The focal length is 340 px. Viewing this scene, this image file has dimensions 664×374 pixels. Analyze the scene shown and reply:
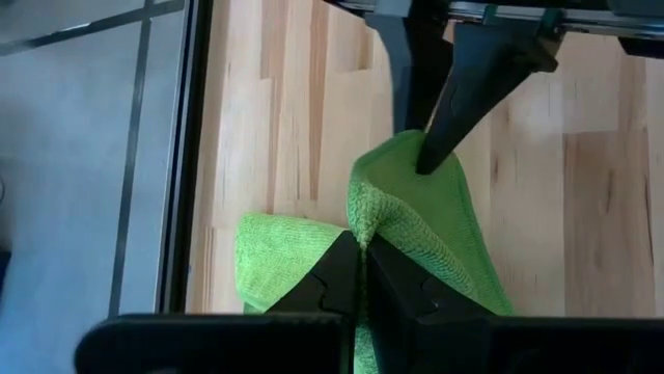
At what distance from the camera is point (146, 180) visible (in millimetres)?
1526

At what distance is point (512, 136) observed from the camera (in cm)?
22.5

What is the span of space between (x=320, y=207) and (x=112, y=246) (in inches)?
66.34

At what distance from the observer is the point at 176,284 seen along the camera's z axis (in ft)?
1.054

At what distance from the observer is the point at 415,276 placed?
0.241ft

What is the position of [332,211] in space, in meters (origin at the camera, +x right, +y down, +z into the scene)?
(-0.002, 0.017, 0.272)

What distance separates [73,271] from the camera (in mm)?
1671

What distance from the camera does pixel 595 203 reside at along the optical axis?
0.667ft

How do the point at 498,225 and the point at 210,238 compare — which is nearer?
the point at 498,225

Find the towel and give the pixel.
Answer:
(357, 217)

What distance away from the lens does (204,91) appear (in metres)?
0.339

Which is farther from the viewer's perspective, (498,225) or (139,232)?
(139,232)

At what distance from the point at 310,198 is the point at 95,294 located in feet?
5.893

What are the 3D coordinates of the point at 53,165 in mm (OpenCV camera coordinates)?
(-1535, -134, 1811)

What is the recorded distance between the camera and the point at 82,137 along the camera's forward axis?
5.680 ft

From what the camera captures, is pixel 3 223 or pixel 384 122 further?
pixel 3 223

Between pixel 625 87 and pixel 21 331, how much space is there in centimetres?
259.5

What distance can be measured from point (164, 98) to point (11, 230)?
131.9 cm
